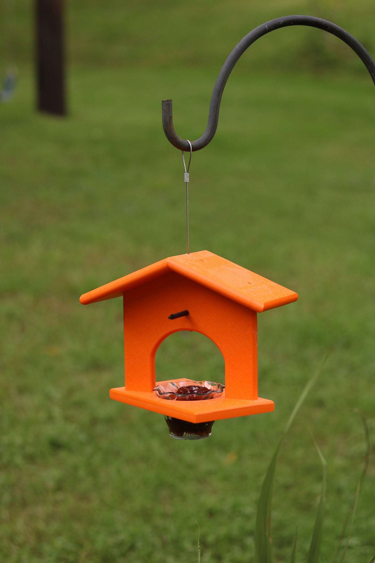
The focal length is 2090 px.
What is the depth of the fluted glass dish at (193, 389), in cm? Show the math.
Edge pixels: (152, 389), (223, 389)
Physical size: about 8.4 cm
Size in pixels = 223 - 152 = 71 px
Distance = focal length * physical size / size in pixels = 2090 * 8.4 / 71 = 247.3 cm
